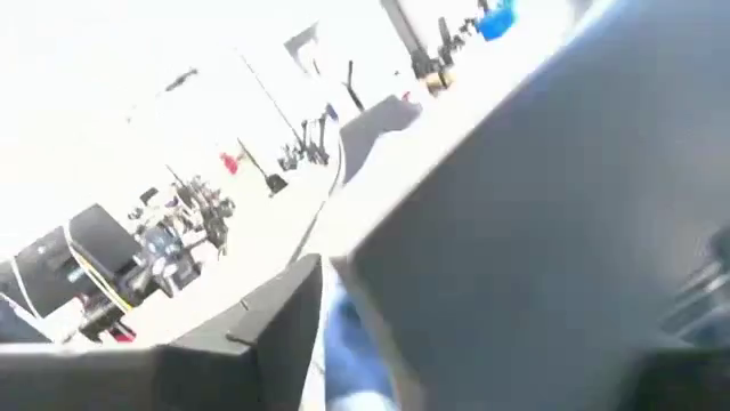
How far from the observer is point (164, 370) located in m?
0.035

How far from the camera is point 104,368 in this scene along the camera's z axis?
3.5 centimetres

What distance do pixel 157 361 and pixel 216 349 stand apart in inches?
0.75

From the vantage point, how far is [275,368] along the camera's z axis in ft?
0.216

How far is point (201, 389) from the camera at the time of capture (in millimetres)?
42

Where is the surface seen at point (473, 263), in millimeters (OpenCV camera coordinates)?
(17, 9, 58)

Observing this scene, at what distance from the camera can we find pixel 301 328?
0.269 ft

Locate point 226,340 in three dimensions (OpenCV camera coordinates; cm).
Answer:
(-2.2, 2.1, 5.8)

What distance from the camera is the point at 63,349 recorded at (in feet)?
0.113

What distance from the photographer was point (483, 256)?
0.189ft

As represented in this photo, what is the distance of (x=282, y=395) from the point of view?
0.071m

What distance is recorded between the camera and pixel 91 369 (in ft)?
0.113

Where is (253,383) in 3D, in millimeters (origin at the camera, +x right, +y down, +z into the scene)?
(-18, 27, 57)
